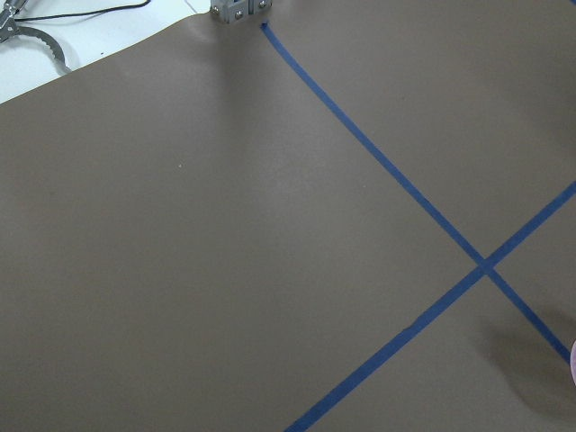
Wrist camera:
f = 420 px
Where along the depth axis is the spot at (x=544, y=220), counting from the camera? (Unit: millimeters)
=> 417
Where along the depth axis is the spot at (x=310, y=113), counting from the camera? (Unit: millimeters)
=> 438
Where along the depth axis is the spot at (x=268, y=103), counting from the camera? (Unit: millimeters)
=> 438
Where along the depth axis is the spot at (x=301, y=24), counting from the camera? (Unit: millimeters)
=> 486
Where along the depth axis is the spot at (x=325, y=258), counting from the camera? (Unit: millimeters)
=> 379
Where along the depth axis is the spot at (x=160, y=157), counting from the camera? (Unit: millimeters)
=> 401
The spot at (x=393, y=267) is how far from the camera? (Unit: millimeters)
=> 382
Give an estimate of the distance between the spot at (x=160, y=157) and the spot at (x=393, y=267). (Unit: millimeters)
=> 243
